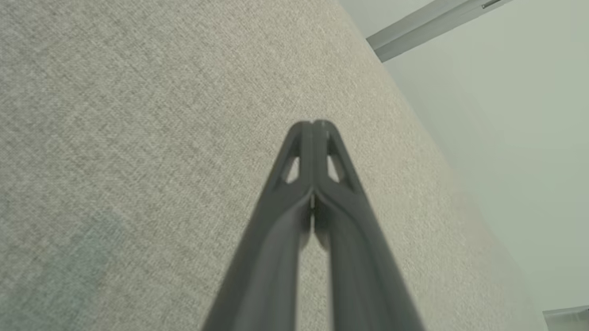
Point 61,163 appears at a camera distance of 13 centimetres.
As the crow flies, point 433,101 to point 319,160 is 80 centimetres.
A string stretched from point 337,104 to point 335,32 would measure 9 centimetres.
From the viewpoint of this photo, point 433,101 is 81 centimetres away.
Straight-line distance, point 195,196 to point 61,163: 5 centimetres.
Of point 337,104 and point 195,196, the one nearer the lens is point 195,196.
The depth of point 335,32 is 34 centimetres.
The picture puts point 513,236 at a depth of 103 centimetres.
